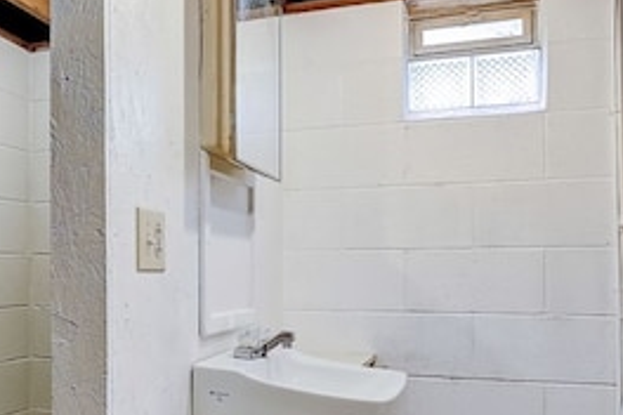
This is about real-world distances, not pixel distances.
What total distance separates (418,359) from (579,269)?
22.1 inches

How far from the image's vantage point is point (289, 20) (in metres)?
2.50

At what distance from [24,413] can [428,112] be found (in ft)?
6.41

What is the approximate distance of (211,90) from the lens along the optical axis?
1.70m

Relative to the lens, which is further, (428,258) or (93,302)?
(428,258)

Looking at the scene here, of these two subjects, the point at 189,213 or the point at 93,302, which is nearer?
the point at 93,302

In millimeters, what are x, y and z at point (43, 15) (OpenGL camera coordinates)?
(-1008, 717, -2446)

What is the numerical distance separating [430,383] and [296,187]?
81 cm

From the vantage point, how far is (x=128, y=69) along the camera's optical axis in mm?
1329

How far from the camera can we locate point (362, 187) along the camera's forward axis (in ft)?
7.86

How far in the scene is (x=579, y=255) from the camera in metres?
2.28

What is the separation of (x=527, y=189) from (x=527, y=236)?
0.15 m

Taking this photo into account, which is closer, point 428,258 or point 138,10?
point 138,10

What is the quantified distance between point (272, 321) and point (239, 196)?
1.71ft

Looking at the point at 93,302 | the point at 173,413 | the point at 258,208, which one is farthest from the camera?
the point at 258,208

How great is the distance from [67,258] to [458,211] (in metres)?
1.46

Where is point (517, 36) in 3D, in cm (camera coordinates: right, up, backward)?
(65, 55, -244)

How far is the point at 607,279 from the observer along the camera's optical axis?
2256 millimetres

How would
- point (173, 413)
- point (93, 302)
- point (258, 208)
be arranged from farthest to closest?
point (258, 208), point (173, 413), point (93, 302)

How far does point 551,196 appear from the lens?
2.31 metres

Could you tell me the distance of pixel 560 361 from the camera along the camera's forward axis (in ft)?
7.37

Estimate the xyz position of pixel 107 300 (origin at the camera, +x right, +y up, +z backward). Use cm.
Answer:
(-38, -17, -120)

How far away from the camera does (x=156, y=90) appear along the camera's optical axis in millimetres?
1453
